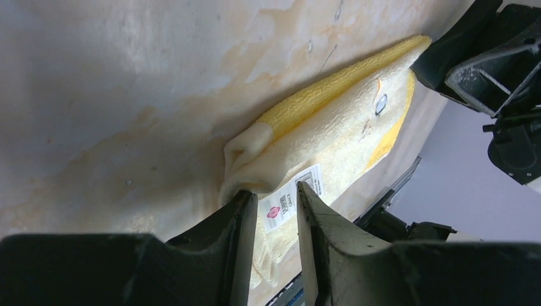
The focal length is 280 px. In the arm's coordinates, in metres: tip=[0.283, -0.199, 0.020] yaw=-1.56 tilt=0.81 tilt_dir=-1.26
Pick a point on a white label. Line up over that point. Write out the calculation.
White label: pixel (277, 207)
Spot straight below the gripper: (273, 187)
Error right in the picture ≈ 0.004 m
Error up in the picture ≈ -0.020 m
Picture right, in the arm's axes = (cos(yaw), sin(yaw)) = (cos(-1.56), sin(-1.56)) = (0.011, -1.000)
Picture up, in the arm's axes = (-sin(yaw), cos(yaw)) = (1.000, 0.011)
Move = error right × picture right + error up × picture up = 0.004 × (0.011, -1.000) + (-0.020) × (1.000, 0.011) = (-0.020, -0.004) m
New position = tip + move = (0.283, -0.199) + (-0.020, -0.004) = (0.263, -0.203) m
Length of the move = √((-0.020)² + (-0.004)²) = 0.02040 m
Lined up before the move (within 0.02 m)? 0.02040 ≥ 0.02, so no
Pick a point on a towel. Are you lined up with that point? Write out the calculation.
Towel: pixel (318, 140)
Spot straight below the gripper: (273, 187)
Error right in the picture ≈ 0.036 m
Error up in the picture ≈ 0.014 m
Picture right, in the arm's axes = (cos(yaw), sin(yaw)) = (cos(-1.56), sin(-1.56)) = (0.011, -1.000)
Picture up, in the arm's axes = (-sin(yaw), cos(yaw)) = (1.000, 0.011)
Move = error right × picture right + error up × picture up = 0.036 × (0.011, -1.000) + 0.014 × (1.000, 0.011) = (0.014, -0.036) m
New position = tip + move = (0.283, -0.199) + (0.014, -0.036) = (0.297, -0.235) m
Length of the move = √(0.014² + (-0.036)²) = 0.039 m
Lined up (within 0.02 m)? 0.039 ≥ 0.02, so no
